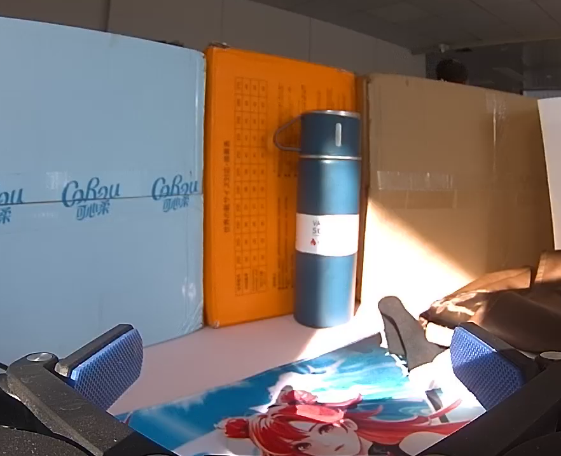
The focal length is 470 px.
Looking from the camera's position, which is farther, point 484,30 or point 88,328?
point 484,30

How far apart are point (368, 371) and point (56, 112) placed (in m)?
0.318

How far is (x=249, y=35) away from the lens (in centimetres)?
445.7

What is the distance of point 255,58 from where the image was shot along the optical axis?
47.5cm

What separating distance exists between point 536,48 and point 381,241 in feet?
18.527

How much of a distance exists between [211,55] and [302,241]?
8.17 inches

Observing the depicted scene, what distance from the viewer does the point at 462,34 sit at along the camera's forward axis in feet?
16.221

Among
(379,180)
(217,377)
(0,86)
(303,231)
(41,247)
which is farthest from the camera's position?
(379,180)

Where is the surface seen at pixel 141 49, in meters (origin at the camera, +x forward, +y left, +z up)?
(0.380, 0.122, 0.153)

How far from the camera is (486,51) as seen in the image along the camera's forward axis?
525.8 centimetres

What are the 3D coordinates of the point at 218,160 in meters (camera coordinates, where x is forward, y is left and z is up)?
(0.460, 0.061, 0.066)

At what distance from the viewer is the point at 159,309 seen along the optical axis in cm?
42.1

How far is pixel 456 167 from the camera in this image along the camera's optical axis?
57.4cm

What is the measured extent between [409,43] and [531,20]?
1.683 meters

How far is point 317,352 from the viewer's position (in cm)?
41.8

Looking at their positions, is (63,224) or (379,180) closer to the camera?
(63,224)

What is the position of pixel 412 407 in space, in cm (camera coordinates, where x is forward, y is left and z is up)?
(30.1, -8.9, -12.4)

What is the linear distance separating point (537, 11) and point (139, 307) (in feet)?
16.296

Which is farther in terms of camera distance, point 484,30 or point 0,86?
point 484,30

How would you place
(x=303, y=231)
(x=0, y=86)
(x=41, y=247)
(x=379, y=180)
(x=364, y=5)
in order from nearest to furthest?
(x=0, y=86)
(x=41, y=247)
(x=303, y=231)
(x=379, y=180)
(x=364, y=5)

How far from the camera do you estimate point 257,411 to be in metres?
0.304

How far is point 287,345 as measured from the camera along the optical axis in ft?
1.423

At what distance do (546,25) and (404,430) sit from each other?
17.685 feet
